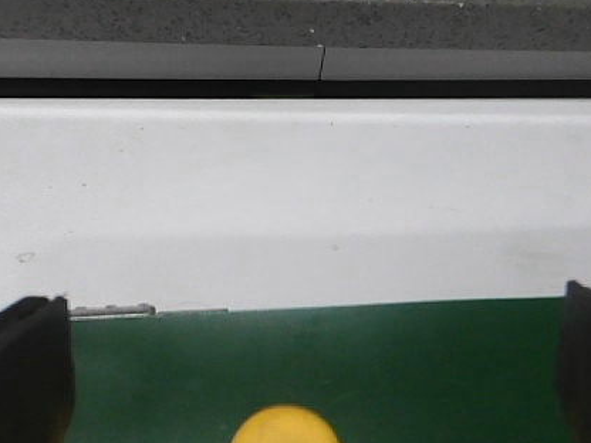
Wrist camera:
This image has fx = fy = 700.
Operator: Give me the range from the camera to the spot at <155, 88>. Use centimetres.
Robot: 47.4
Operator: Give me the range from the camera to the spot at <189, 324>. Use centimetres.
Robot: 32.6
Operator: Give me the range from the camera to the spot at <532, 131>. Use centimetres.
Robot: 48.6
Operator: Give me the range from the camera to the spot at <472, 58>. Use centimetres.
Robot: 46.4
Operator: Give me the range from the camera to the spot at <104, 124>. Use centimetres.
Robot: 45.9
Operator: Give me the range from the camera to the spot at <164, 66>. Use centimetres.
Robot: 45.7
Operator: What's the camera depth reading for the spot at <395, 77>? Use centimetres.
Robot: 48.6
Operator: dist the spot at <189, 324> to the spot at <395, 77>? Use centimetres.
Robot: 24.8
